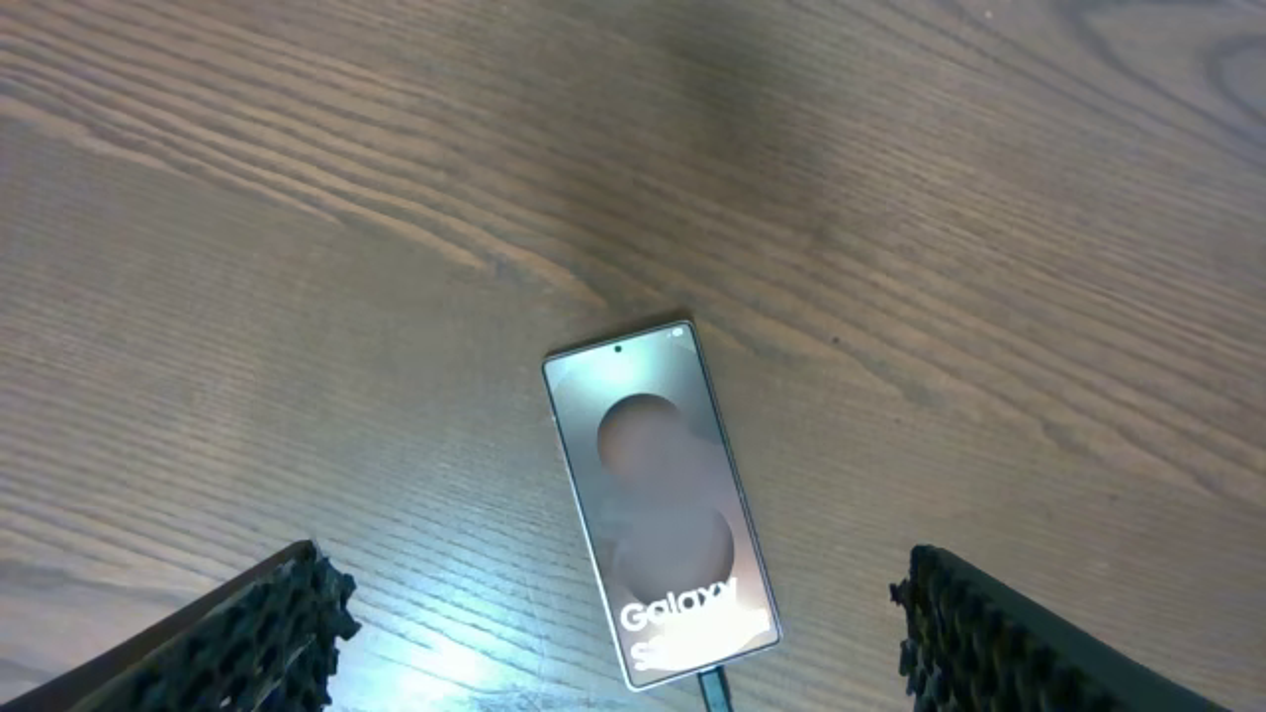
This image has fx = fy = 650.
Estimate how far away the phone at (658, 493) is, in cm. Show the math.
Actual size ≈ 16.2 cm
Endpoints: (615, 339), (707, 667)
Apparent size = √((707 − 615)² + (667 − 339)²) = 341 px
Distance from the camera = focal length × actual size / apparent size = 650 × 16.2 / 341 = 30.9 cm
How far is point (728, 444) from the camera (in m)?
0.316
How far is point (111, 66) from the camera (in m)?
0.315
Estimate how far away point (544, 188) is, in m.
0.330
